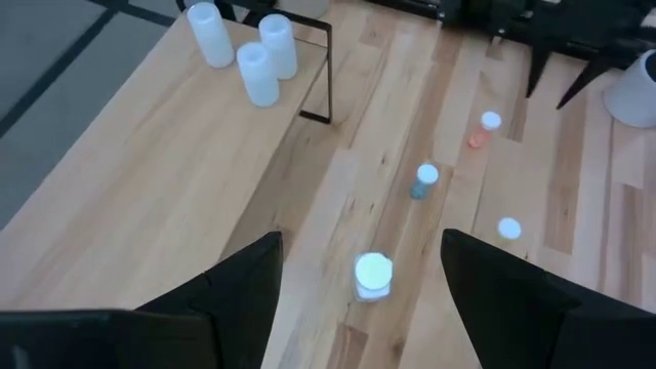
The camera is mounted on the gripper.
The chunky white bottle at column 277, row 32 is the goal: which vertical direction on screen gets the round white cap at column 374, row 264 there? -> up
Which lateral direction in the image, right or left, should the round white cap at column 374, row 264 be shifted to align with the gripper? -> left
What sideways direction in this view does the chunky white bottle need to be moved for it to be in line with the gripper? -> right
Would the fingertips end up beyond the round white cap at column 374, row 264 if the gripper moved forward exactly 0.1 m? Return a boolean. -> false
